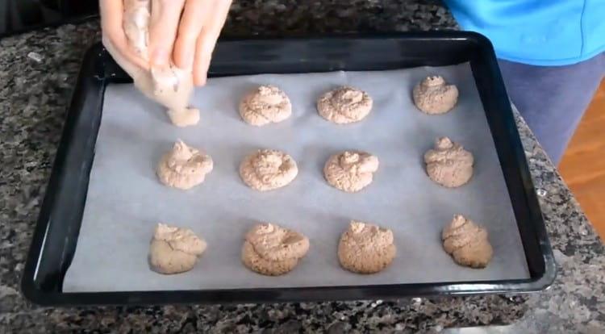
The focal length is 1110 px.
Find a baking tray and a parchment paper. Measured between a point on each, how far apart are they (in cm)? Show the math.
Baking tray: pixel (285, 60), depth: about 103.5 cm
Parchment paper: pixel (295, 202), depth: about 95.8 cm
Gap in the image plane: about 13.1 cm
Depth gap = 103.5 - 95.8 = 7.7 cm
Distance = sqrt(gap in the image plane^2 + depth gap^2) = sqrt(13.1^2 + 7.7^2) = 15.2 cm
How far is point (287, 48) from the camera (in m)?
1.026
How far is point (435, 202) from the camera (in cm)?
95.6
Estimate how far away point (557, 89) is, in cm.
111.2
